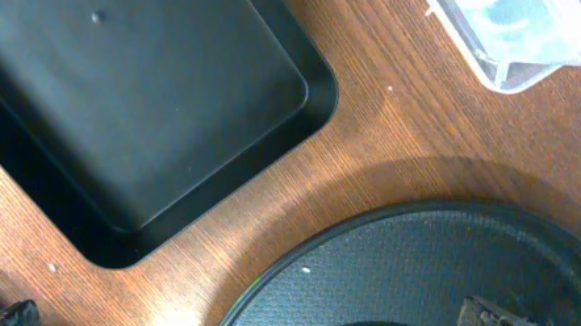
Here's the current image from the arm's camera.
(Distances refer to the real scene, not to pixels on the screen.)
Operator: Determine the distance from the spot at pixel (124, 199) to the spot at pixel (175, 141). Roughly is fine.
Robot: about 55 millimeters
Operator: Distance between the spot at pixel (322, 264) and the spot at pixel (536, 281) please
Roughly is fine.
Robot: about 176 millimeters
Operator: The spot at pixel (175, 141) nearer to the lens than the spot at pixel (536, 281)?
Robot: yes
Operator: Please report the distance between the lens and the spot at pixel (272, 129). Roughly is fine.
Robot: about 297 millimeters
Operator: If you stretched a string from the spot at pixel (45, 314) straight to the spot at pixel (272, 129), how long would it be? Roughly is fine.
Robot: about 217 millimeters
Operator: From the camera, how far is the spot at pixel (45, 314)? Roughly is fine.
Robot: about 299 millimeters
Operator: Camera-to-spot at pixel (322, 264) range? Roughly is fine.
Robot: about 321 millimeters
